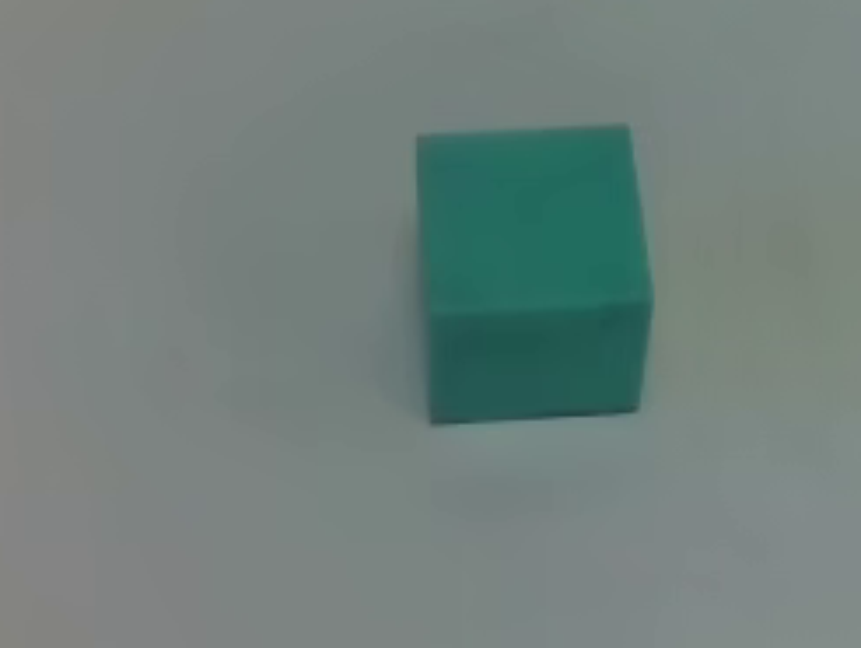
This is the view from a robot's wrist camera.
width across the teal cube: 4 cm.
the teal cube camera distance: 37 cm.
